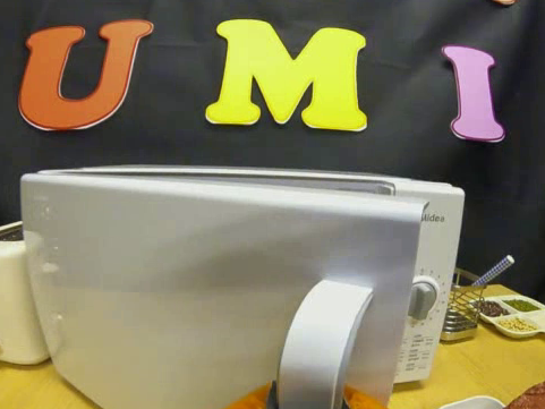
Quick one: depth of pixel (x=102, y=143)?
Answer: 26.8 inches
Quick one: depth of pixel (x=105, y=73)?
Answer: 26.5 inches
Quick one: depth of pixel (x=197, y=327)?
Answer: 6.1 inches
